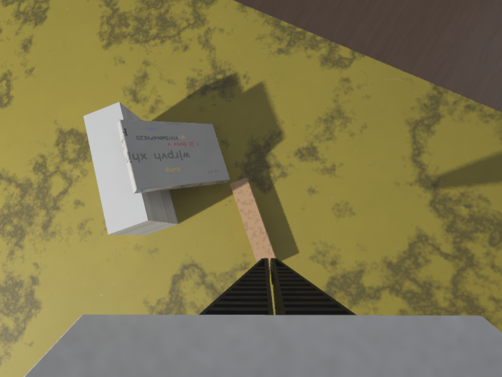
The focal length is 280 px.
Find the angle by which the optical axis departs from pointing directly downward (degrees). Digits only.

13

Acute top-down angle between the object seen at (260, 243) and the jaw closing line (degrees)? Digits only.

71

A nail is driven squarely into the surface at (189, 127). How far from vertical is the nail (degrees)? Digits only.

46

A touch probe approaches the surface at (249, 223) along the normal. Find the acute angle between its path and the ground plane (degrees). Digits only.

90

